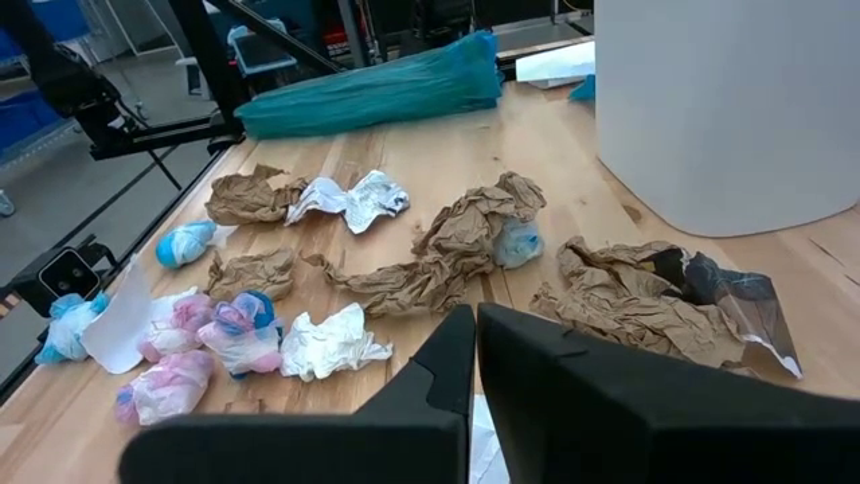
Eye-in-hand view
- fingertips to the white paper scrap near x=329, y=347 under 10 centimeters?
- Nope
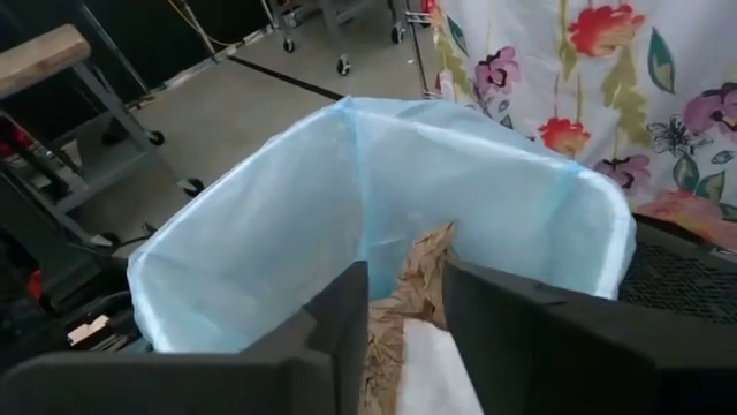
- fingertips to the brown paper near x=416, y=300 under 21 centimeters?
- Yep
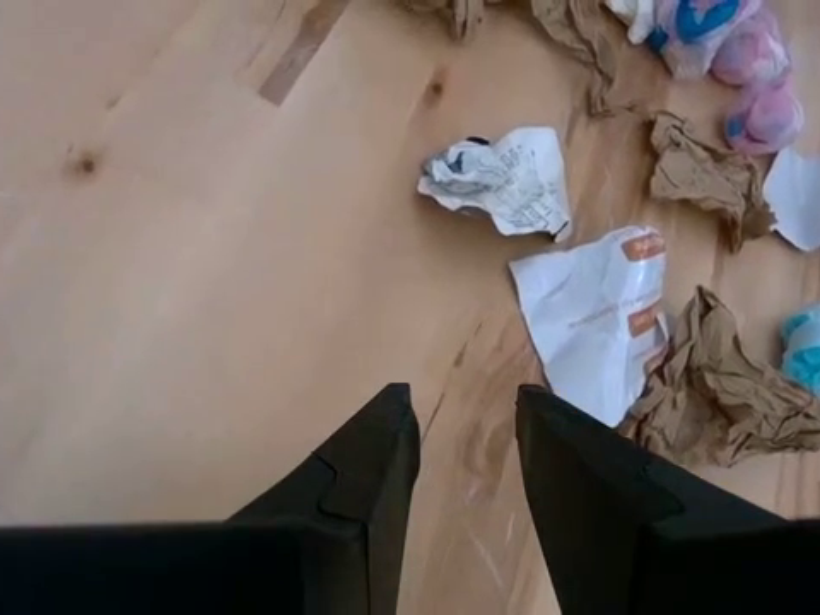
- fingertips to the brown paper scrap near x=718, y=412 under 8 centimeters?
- Nope
